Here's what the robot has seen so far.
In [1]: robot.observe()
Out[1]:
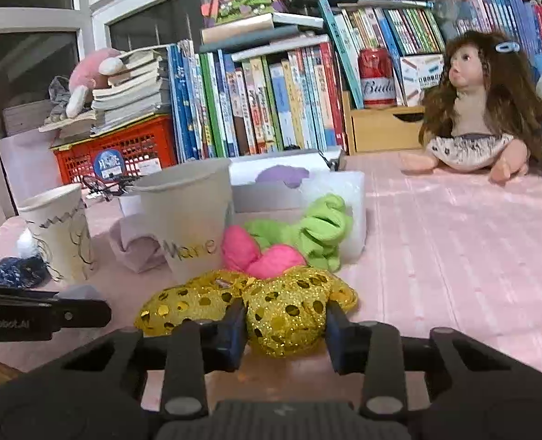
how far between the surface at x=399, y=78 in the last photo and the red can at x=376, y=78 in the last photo 4.6 cm
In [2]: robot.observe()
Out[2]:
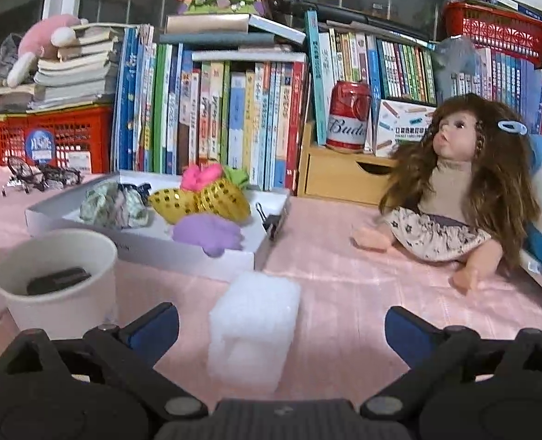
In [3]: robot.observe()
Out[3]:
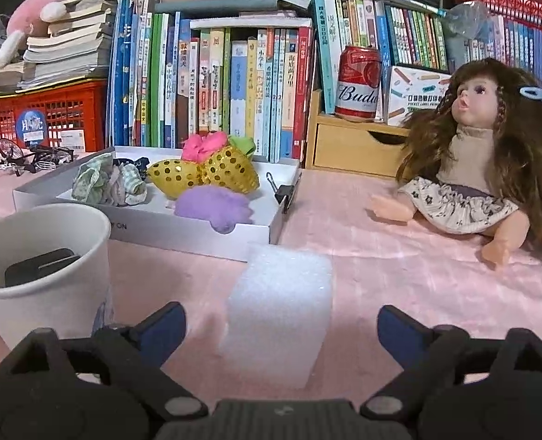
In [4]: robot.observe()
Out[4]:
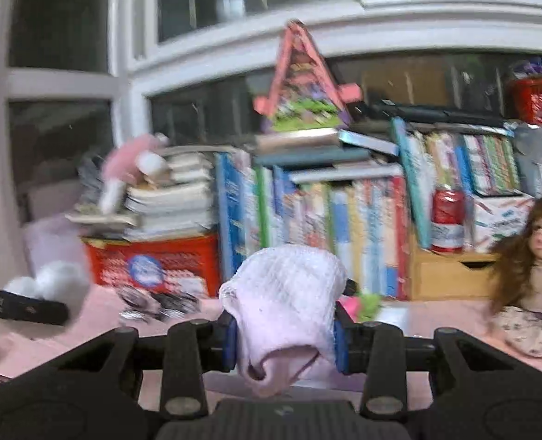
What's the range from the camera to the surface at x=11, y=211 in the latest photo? 59.0 cm
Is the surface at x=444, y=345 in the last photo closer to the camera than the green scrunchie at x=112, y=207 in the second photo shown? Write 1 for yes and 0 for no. 1
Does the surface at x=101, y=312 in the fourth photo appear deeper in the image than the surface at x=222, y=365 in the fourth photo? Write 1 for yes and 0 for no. 1
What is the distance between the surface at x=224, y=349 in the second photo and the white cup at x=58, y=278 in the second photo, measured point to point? 10.8 cm
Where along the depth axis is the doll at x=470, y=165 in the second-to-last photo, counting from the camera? 34.6 cm
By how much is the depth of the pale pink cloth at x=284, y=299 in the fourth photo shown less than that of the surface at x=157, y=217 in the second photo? 31.8 cm
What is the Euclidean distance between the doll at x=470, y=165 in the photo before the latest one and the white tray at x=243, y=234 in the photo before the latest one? 27.1 cm
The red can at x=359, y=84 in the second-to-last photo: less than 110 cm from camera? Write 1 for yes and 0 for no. 1
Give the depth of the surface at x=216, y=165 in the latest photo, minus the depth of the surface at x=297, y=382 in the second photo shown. 46.4 cm
